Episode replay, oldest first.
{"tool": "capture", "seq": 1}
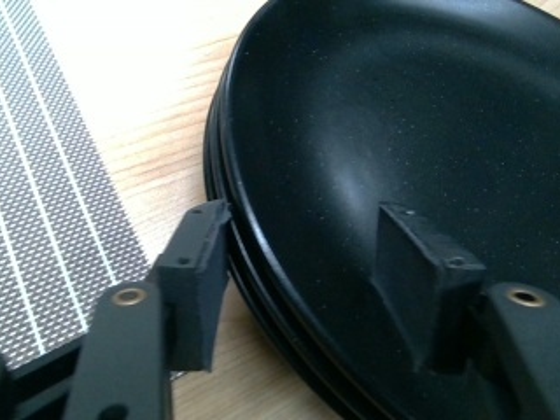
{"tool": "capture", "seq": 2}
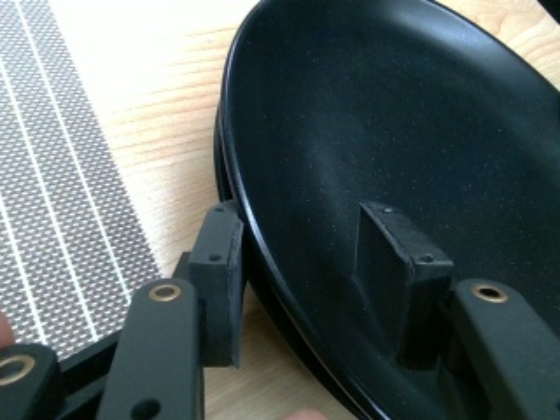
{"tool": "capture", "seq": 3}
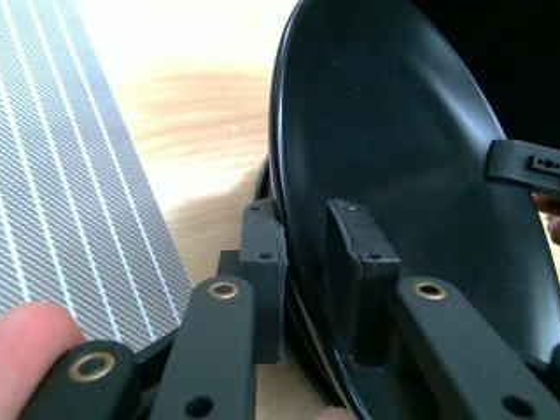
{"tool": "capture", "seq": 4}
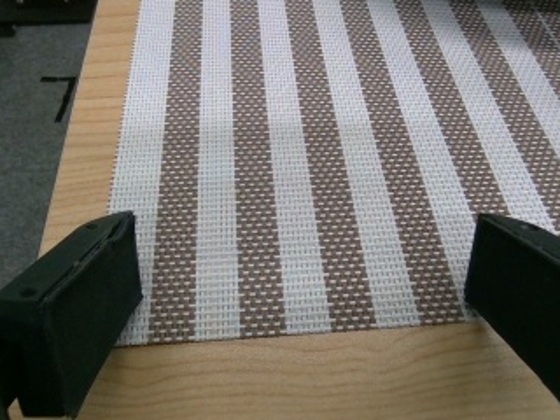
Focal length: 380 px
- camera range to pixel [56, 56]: 104.3 centimeters
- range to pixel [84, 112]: 12.6 centimeters
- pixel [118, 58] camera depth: 13.9 centimeters
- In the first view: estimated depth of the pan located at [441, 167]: 17.2 centimeters
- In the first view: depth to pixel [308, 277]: 10.2 centimeters
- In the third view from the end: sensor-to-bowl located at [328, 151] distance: 16.1 centimeters
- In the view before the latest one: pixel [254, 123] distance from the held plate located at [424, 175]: 11.7 centimeters
